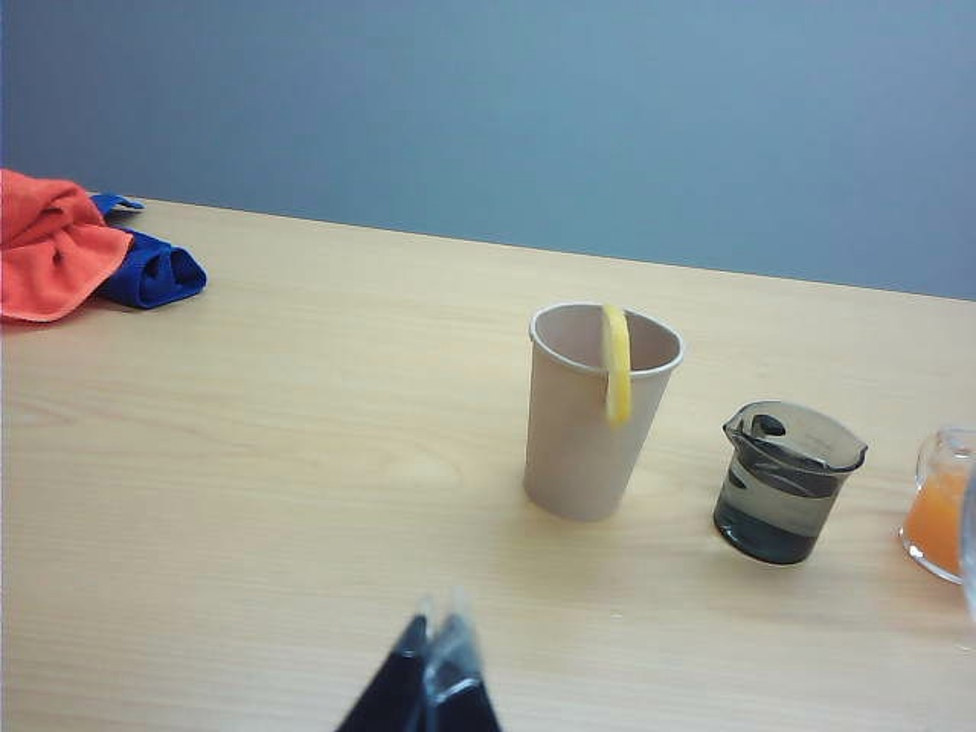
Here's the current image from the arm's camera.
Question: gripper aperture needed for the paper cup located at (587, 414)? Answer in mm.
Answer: ~58 mm.

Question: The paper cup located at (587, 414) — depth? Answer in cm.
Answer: ~30.5 cm.

